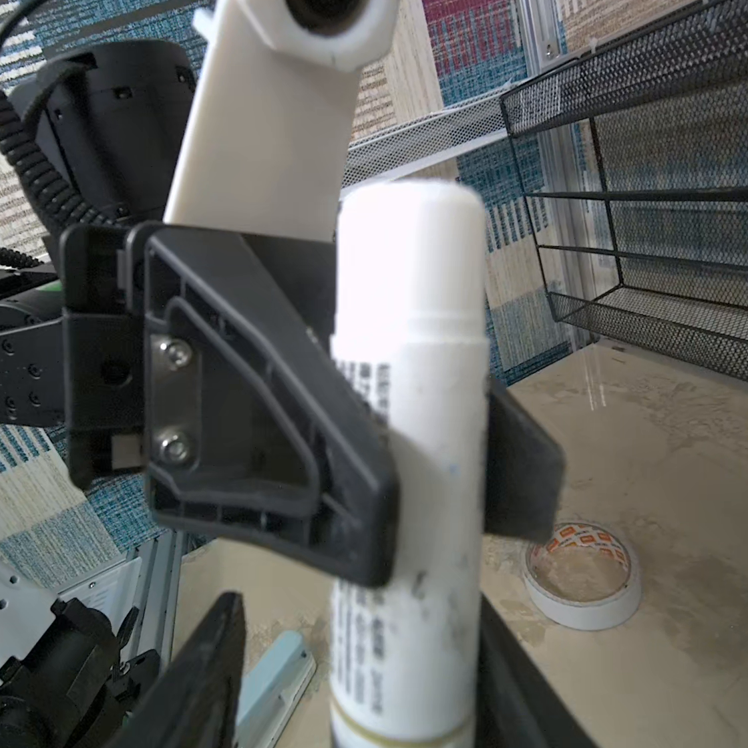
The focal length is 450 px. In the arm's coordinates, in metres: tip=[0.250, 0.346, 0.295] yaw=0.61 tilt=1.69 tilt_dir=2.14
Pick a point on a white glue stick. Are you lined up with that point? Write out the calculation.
White glue stick: at (407, 346)
Where the gripper would land if lowered vertically: (344, 620)
Offset right in the image ≈ 0.027 m
Offset up in the image ≈ -0.014 m (as if seen from straight overhead; perspective puts the point's pixel above the landing spot)
Image right, in the arm's axes = (cos(yaw), sin(yaw)) = (cos(0.61), sin(0.61)) = (0.820, 0.573)
Image up, in the arm's axes = (-sin(yaw), cos(yaw)) = (-0.573, 0.820)
Move = offset right × image right + offset up × image up = 0.027 × (0.820, 0.573) + (-0.014) × (-0.573, 0.820) = (0.030, 0.004) m
New position = tip + move = (0.250, 0.346) + (0.030, 0.004) = (0.280, 0.350) m
Length of the move = √(0.030² + 0.004²) = 0.030 m
Lined up (within 0.02 m)? 0.030 ≥ 0.02, so no
